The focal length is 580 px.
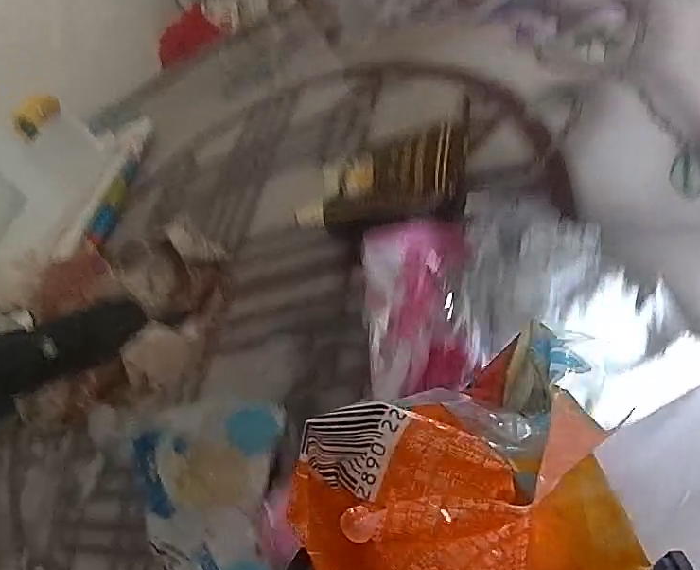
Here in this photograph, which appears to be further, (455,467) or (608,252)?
(608,252)

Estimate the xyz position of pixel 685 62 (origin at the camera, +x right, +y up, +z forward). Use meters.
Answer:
(0.177, 0.138, 0.276)

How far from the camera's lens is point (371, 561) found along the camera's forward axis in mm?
95

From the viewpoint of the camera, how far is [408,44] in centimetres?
42.3

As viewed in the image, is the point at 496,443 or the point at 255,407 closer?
the point at 496,443

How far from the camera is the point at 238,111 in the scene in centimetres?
49.9

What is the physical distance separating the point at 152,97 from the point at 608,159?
1.986ft

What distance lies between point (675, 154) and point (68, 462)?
39.3cm

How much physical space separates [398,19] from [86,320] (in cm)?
39.7

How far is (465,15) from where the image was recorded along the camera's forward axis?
41.6 cm

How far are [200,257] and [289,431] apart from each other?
9.8cm

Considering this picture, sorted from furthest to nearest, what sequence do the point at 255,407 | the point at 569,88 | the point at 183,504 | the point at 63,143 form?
the point at 63,143 → the point at 569,88 → the point at 255,407 → the point at 183,504

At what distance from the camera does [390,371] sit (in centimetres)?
19.8

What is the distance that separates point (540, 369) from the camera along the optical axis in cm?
12.1

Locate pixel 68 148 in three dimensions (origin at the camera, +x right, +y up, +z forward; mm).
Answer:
(-281, 145, 519)

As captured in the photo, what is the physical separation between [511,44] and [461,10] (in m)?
0.090

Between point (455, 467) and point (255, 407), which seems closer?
point (455, 467)

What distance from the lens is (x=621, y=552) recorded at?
0.086 m

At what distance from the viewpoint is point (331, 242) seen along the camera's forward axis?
0.316 meters

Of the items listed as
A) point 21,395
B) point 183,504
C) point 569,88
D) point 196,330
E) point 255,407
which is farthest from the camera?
point 569,88

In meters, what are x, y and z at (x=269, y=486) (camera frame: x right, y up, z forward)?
(-0.036, -0.082, 0.234)

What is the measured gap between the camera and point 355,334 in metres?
0.266

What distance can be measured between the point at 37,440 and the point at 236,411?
234 mm
